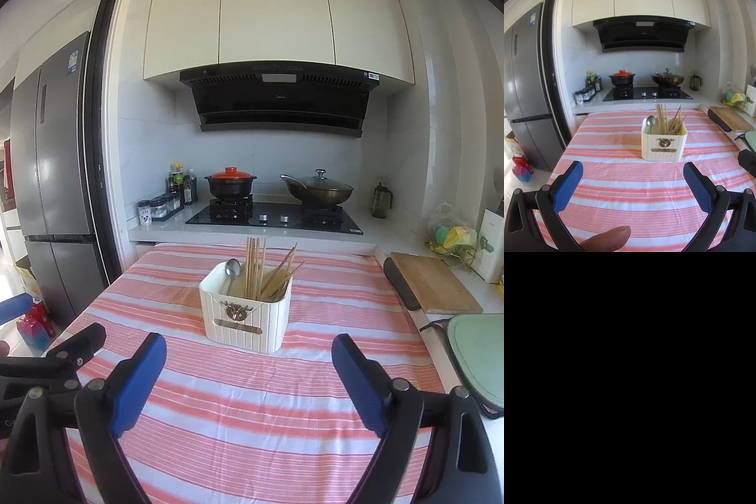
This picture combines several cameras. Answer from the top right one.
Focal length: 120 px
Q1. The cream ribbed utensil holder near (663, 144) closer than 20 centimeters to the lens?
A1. nope

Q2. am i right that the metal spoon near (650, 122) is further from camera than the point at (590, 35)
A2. nope

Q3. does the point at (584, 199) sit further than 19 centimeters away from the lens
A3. yep

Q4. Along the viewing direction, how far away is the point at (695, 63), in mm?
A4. About 1138 millimeters from the camera.

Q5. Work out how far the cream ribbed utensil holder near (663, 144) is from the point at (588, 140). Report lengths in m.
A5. It's about 0.372 meters.

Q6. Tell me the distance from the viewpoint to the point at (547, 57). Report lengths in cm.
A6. The camera is 58.1 centimeters from the point at (547, 57).

